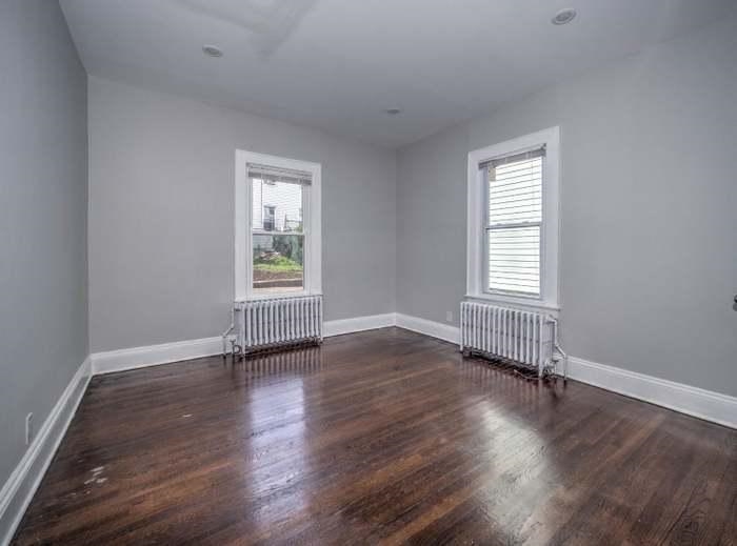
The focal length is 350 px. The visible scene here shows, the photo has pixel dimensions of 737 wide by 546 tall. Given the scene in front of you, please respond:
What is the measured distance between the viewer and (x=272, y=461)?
2020 millimetres

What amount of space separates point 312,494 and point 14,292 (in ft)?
5.69

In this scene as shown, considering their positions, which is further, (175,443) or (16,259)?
(175,443)

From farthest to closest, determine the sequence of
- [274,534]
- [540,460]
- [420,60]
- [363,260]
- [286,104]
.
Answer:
1. [363,260]
2. [286,104]
3. [420,60]
4. [540,460]
5. [274,534]

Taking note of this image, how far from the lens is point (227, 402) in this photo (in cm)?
283

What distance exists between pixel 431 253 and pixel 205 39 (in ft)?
11.6

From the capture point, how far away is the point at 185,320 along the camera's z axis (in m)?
3.92

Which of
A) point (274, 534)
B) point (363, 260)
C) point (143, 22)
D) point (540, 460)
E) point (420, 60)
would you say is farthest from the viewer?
point (363, 260)

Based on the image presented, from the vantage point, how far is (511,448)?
2154mm

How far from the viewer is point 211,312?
4074 millimetres

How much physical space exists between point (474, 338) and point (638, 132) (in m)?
2.50

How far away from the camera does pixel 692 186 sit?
263cm

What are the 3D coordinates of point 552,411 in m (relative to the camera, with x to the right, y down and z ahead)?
(1.41, 1.06, 2.67)

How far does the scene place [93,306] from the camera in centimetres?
341

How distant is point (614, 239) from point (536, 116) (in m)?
1.51

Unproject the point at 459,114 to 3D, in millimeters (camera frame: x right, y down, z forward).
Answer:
(1094, -1909, 4191)

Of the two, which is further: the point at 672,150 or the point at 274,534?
the point at 672,150

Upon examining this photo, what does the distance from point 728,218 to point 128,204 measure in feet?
16.8

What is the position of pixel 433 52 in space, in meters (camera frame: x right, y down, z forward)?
(0.55, -1.87, 2.95)

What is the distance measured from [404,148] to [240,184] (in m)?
2.61

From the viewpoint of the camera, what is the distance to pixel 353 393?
3.00m

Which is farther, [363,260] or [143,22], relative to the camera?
[363,260]

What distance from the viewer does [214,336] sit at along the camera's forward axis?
161 inches
